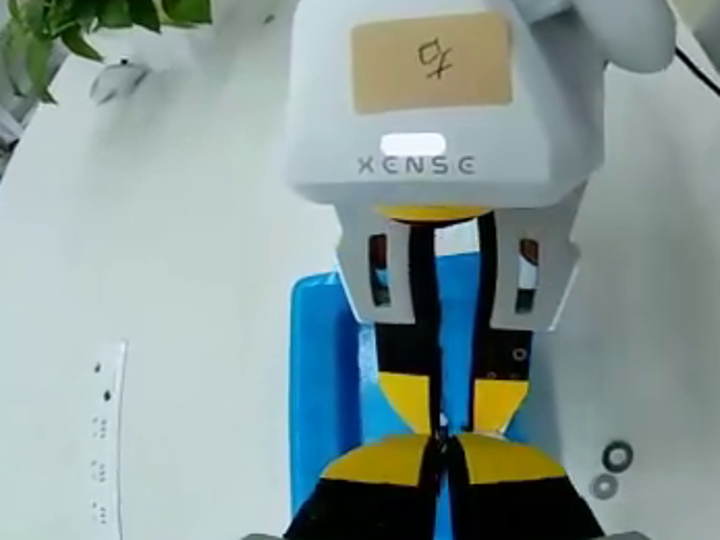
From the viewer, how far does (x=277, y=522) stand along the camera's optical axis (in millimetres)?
264

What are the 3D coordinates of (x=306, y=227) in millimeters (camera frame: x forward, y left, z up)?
(348, 43, 33)

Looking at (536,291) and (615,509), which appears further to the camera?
(615,509)

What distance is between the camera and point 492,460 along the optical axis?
0.311ft

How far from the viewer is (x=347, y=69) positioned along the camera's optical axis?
6.7 centimetres

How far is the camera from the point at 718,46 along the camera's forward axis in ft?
0.900

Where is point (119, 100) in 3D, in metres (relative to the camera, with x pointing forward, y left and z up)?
(0.578, 0.390, 0.248)

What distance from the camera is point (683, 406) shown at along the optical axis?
0.661 ft

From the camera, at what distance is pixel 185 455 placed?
12.06 inches

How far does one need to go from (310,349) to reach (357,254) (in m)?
0.120

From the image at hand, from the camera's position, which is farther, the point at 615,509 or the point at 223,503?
the point at 223,503

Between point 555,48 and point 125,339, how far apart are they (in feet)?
1.369

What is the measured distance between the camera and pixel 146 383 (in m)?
0.346

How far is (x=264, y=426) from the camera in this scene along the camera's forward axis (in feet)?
0.964

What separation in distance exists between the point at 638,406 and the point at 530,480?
0.188 metres

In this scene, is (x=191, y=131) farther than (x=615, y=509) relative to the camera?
Yes

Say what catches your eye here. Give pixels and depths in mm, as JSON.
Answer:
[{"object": "washers", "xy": [613, 462], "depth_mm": 207}, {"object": "container", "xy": [318, 399], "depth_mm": 256}]

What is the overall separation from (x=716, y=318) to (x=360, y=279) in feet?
0.758
